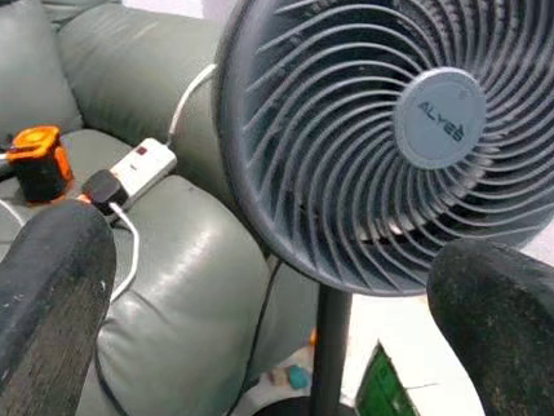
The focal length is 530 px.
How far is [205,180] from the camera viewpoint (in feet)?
2.29

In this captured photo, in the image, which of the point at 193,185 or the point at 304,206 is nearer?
the point at 304,206

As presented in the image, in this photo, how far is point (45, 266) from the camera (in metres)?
0.07

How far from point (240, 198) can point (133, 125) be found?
56.8cm

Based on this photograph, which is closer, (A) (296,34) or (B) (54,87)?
(A) (296,34)

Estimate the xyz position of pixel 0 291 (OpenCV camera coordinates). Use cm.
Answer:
(-3.6, 1.1, 6.6)

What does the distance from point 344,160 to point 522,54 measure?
125mm

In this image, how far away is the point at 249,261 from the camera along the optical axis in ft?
2.11

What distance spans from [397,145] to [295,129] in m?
0.06

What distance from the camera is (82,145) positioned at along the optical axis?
87.3cm

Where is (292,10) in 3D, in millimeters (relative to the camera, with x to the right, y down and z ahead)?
(8, -105, 282)

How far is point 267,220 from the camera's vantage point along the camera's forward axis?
0.32 metres

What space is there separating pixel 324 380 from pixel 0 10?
791 millimetres

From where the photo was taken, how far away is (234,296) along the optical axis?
0.62m

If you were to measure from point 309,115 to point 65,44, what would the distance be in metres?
0.78

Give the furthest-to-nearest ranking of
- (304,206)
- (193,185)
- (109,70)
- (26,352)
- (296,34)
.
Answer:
(109,70) > (193,185) > (304,206) > (296,34) > (26,352)

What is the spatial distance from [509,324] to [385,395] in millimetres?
798

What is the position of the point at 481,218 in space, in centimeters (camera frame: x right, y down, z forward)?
(13.7, 0.8, 36.4)

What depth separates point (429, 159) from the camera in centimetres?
32.5

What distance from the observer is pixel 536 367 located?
0.07m

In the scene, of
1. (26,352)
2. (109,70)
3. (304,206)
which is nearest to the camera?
(26,352)

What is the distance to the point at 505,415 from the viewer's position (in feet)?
0.26

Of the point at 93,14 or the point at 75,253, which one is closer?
the point at 75,253
